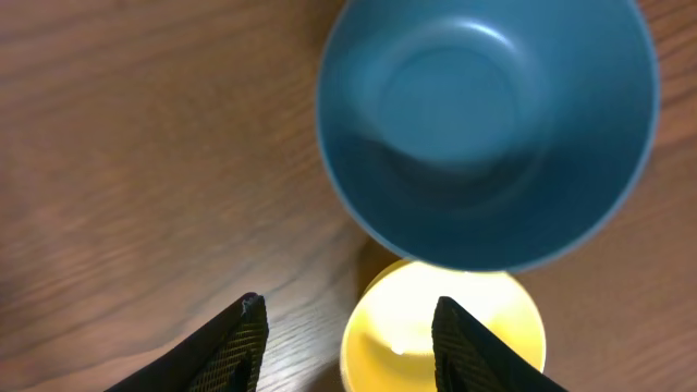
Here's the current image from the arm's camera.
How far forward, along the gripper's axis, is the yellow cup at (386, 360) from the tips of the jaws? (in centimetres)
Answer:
Approximately 10.4 cm.
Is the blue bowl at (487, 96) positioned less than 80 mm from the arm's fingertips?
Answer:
No.
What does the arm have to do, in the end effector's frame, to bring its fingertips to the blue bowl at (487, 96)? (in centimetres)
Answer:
Right: 9.2 cm / up: 3.4 cm / forward: 16.6 cm.
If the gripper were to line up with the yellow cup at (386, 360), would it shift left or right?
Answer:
Right.
